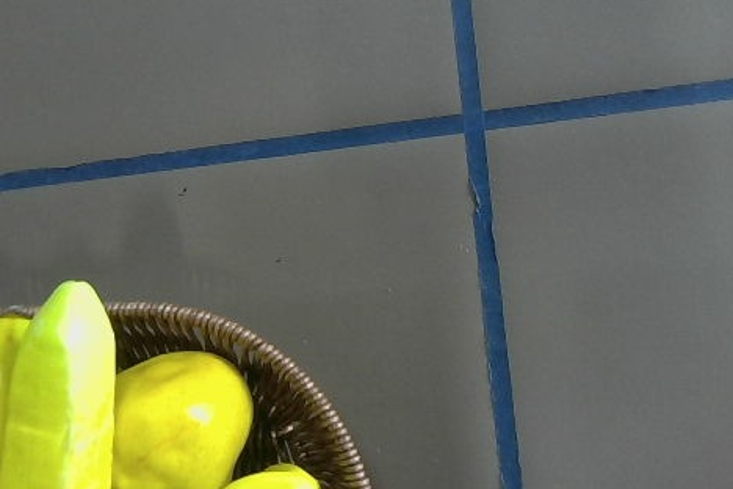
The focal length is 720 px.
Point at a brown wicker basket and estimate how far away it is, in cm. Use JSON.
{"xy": [298, 427], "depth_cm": 35.6}
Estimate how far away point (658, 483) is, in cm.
35.0
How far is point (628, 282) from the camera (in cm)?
35.6
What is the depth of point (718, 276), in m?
0.350
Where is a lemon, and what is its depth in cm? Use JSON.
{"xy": [184, 403], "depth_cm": 30.8}
